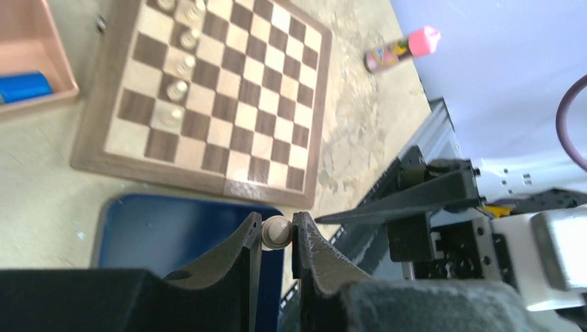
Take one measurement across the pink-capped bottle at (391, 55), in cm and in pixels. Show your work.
Real size: about 13.4 cm
Opposite edges: (365, 67), (439, 34)
Apparent size = sqrt((439 - 365)^2 + (67 - 34)^2) = 81 px
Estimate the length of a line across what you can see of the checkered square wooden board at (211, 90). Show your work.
Real size: about 28.6 cm
Opposite edges: (97, 72), (323, 109)
Apparent size = sqrt((323 - 97)^2 + (109 - 72)^2) = 229 px
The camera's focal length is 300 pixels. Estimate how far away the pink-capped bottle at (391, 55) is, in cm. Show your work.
Depth = focal length * real size / apparent size = 300 * 13.4 / 81 = 49.6 cm
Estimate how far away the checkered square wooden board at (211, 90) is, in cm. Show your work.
Depth = focal length * real size / apparent size = 300 * 28.6 / 229 = 37.5 cm
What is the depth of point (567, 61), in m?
0.558
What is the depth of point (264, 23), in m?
0.392
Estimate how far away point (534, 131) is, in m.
0.659
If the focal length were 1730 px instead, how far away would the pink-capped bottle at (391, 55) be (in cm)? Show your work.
Depth = focal length * real size / apparent size = 1730 * 13.4 / 81 = 286.2 cm
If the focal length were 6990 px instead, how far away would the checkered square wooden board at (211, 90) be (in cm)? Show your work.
Depth = focal length * real size / apparent size = 6990 * 28.6 / 229 = 873.0 cm
